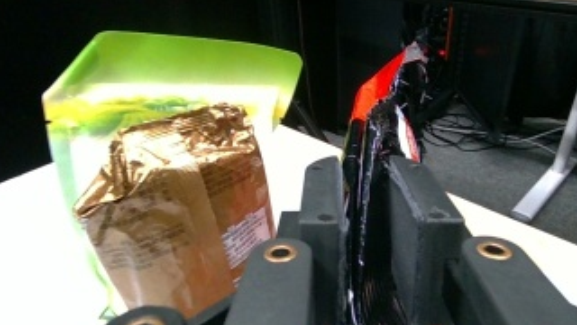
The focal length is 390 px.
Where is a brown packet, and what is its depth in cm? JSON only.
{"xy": [148, 208], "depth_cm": 17.1}
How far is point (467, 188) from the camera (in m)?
1.521
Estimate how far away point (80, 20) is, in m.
1.059
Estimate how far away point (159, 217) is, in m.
0.174
